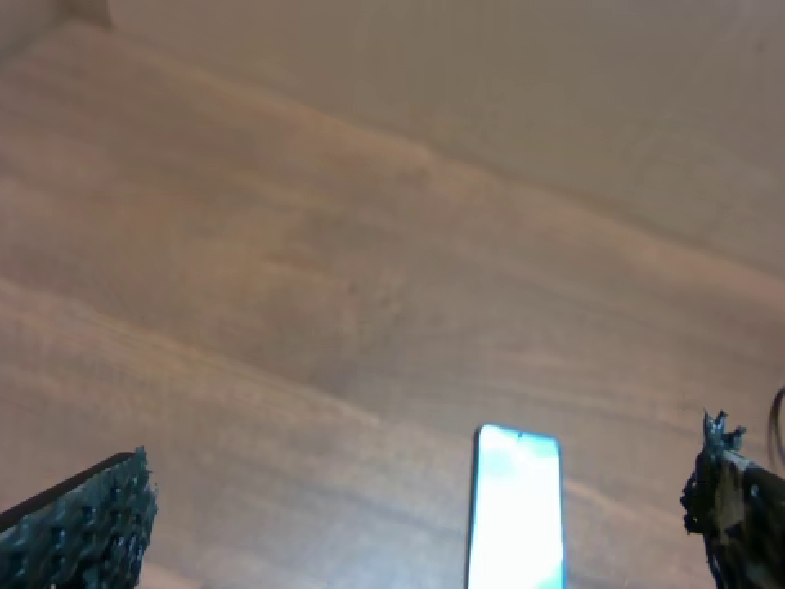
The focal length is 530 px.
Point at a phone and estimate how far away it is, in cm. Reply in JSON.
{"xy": [515, 557], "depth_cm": 41.2}
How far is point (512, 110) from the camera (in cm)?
63.2
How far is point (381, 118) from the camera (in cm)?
68.4
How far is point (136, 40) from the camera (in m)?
0.686
